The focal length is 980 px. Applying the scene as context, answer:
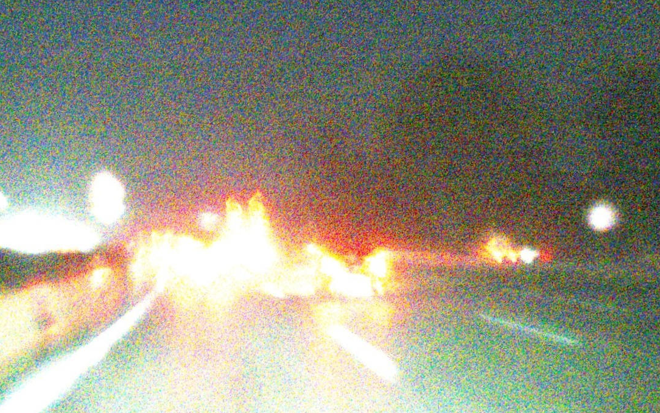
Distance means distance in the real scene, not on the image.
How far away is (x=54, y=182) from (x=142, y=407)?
90.6ft

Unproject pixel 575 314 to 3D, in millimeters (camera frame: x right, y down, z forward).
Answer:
(8872, 3724, 36351)

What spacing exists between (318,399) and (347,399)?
0.31m

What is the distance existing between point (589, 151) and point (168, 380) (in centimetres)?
2794

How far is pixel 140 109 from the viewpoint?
36.1 meters

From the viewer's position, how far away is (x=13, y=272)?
60.6 ft

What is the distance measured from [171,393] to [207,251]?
24.3 m

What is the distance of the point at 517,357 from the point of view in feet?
45.0

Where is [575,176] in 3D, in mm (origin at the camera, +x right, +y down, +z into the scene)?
(8898, -1039, 36603)

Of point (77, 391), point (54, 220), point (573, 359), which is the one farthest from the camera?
point (54, 220)

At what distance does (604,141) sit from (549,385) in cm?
2647

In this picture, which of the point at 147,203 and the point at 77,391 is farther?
the point at 147,203

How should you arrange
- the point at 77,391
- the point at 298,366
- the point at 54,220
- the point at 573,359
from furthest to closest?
the point at 54,220 → the point at 573,359 → the point at 298,366 → the point at 77,391

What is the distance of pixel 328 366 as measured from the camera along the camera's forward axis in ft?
39.4

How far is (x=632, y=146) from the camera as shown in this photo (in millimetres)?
34498

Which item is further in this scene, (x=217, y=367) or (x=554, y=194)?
(x=554, y=194)

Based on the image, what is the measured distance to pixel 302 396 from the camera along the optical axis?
10.0m

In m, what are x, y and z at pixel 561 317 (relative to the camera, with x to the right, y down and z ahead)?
(8.39, 3.85, 36.42)

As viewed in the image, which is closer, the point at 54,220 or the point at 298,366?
the point at 298,366

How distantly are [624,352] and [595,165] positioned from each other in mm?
22777

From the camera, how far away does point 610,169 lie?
3624cm

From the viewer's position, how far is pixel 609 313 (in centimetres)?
3620

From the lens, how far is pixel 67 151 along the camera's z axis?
3553 centimetres
